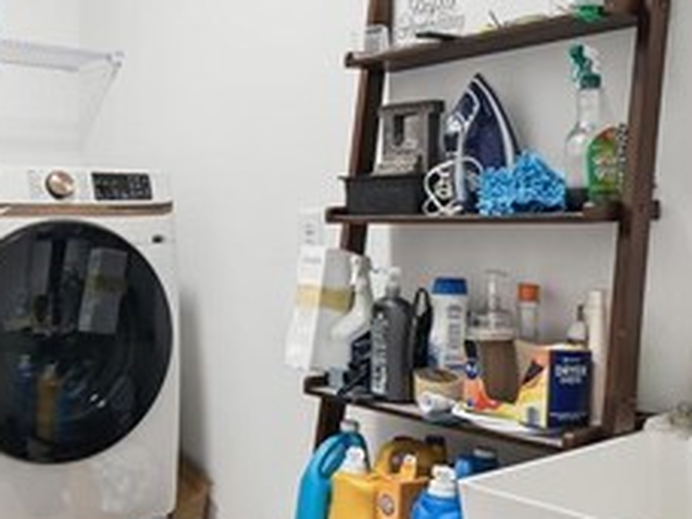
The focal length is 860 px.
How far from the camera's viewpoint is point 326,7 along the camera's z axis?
2.12 m

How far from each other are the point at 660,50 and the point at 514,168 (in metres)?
0.30

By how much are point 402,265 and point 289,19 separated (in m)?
0.72

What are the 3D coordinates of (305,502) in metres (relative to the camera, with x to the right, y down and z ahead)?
(-0.09, 0.48, 1.73)

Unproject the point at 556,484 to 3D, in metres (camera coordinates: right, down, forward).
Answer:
(0.29, 0.32, 1.30)

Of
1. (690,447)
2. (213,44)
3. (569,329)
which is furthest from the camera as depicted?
(213,44)

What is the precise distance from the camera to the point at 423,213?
170 centimetres

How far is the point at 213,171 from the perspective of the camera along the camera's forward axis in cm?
244

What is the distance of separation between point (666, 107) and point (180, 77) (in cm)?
145

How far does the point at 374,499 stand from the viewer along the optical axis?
160cm

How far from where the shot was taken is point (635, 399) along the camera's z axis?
5.16ft

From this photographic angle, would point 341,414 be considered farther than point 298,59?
No

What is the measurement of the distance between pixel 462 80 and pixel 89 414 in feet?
3.93

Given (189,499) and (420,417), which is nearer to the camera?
(420,417)

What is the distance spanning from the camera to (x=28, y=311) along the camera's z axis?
2018mm

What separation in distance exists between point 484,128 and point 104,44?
5.34 ft

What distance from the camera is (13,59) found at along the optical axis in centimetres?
274

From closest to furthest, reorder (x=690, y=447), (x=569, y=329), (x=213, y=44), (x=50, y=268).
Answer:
(x=690, y=447), (x=569, y=329), (x=50, y=268), (x=213, y=44)

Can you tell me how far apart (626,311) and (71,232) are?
50.8 inches

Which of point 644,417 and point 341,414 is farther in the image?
point 341,414

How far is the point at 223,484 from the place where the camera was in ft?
8.01

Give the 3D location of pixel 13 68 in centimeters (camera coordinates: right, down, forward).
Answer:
(-113, -65, 277)

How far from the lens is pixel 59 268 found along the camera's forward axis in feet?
6.78
